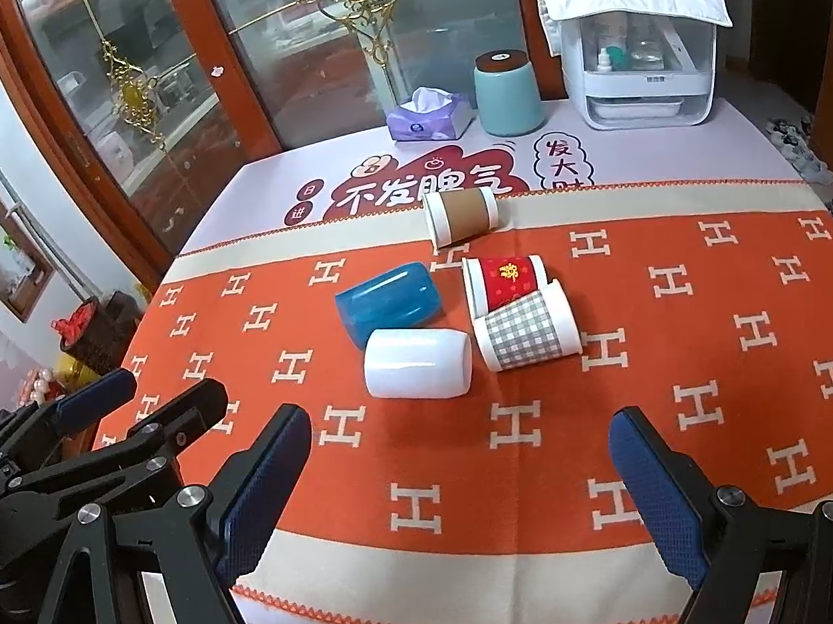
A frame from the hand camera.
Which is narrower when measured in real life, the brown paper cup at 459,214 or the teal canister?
The brown paper cup.
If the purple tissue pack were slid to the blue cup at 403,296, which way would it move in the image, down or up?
Down.
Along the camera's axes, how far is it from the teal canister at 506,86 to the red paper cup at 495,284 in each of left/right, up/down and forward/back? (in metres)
0.044m to the left, 0.342m down, 0.208m back.
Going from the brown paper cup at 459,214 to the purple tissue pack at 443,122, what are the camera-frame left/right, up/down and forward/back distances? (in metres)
0.028m to the left, 0.221m up, 0.200m forward.
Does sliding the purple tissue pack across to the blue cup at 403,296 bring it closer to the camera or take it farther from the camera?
Closer.
